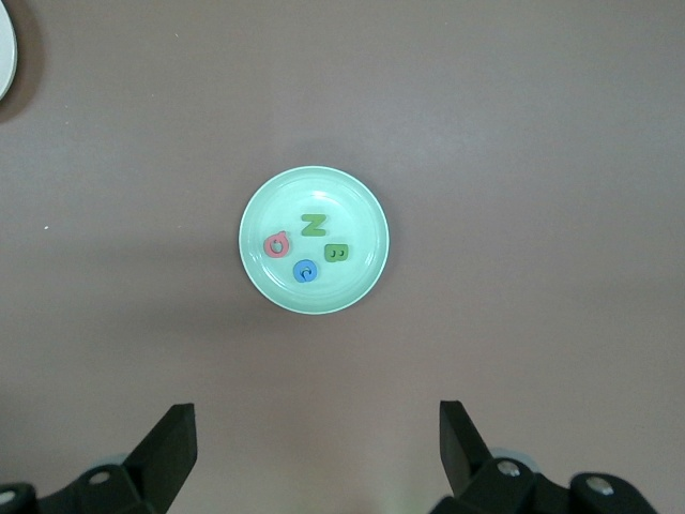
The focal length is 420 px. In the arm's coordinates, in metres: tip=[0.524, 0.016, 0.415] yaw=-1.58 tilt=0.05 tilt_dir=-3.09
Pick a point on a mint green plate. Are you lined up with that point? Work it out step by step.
Mint green plate: pixel (315, 240)
Where the gripper would land: (333, 252)
Error right in the image ~ -0.025 m
Error up in the image ~ 0.017 m
Image right, in the arm's axes = (cos(yaw), sin(yaw)) = (cos(-1.58), sin(-1.58)) = (-0.009, -1.000)
Image up, in the arm's axes = (-sin(yaw), cos(yaw)) = (1.000, -0.009)
Move = error right * image right + error up * image up = -0.025 * (-0.009, -1.000) + 0.017 * (1.000, -0.009) = (0.017, 0.025) m
Target = tip + move = (0.524, 0.016) + (0.017, 0.025) = (0.541, 0.041) m
Length of the move = sqrt(0.017**2 + 0.025**2) = 0.030 m
Lined up (within 0.02 m)? 0.030 >= 0.02, so no
